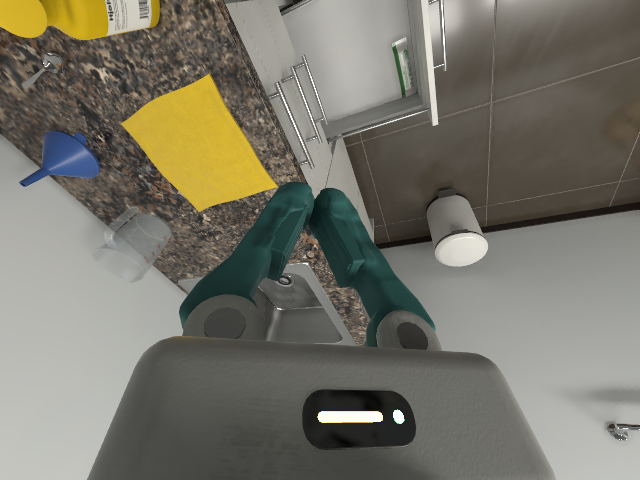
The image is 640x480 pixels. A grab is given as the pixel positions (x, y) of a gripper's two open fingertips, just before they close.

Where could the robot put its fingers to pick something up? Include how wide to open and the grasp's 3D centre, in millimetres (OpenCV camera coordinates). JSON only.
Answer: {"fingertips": [[32, 55], [53, 77]], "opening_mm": 36, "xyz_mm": [-500, -312, 475]}

